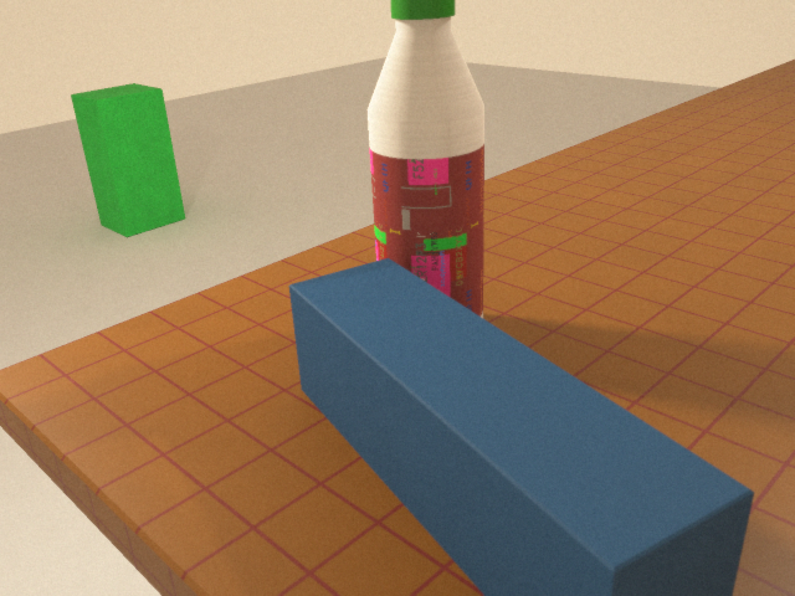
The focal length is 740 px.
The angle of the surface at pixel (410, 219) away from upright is 0 degrees.
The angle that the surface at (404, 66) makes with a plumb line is 24 degrees.
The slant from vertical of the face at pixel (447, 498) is 0 degrees.
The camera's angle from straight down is 64 degrees.
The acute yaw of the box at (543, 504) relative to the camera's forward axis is 29 degrees.
